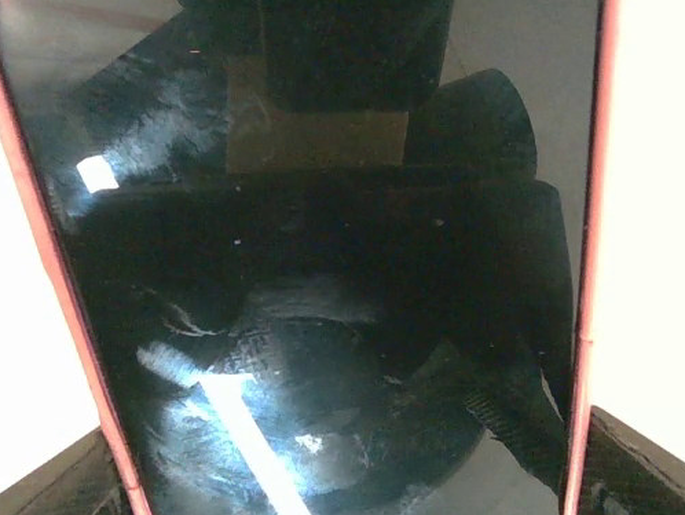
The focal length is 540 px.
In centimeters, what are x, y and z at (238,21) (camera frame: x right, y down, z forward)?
(-1.3, -2.9, 6.5)

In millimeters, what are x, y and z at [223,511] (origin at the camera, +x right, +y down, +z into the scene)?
(-19, 41, 86)

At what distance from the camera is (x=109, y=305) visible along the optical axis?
73mm

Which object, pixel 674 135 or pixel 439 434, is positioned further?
pixel 674 135

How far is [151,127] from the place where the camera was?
0.067 m

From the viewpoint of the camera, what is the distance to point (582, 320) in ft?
0.257

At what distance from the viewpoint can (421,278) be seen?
0.077 meters

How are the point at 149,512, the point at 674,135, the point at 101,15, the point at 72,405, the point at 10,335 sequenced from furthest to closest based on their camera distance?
1. the point at 674,135
2. the point at 72,405
3. the point at 10,335
4. the point at 149,512
5. the point at 101,15

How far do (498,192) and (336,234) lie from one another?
2.3 cm

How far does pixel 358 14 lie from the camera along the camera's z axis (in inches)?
2.59

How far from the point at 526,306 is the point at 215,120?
0.051m

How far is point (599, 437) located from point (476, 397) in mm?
19

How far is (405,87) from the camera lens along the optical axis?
0.227 feet

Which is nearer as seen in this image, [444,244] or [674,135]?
[444,244]

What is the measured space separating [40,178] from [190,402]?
3.7 centimetres

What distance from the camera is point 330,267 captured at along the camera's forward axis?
0.075 meters

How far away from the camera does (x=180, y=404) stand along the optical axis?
3.10 inches

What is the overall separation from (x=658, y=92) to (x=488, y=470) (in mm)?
260

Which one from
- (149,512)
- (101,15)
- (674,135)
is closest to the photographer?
(101,15)

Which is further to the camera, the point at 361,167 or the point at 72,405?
the point at 72,405

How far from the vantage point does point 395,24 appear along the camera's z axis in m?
0.066

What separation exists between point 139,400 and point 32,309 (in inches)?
6.03

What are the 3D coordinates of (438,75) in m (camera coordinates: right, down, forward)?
(0.012, -0.023, 0.068)
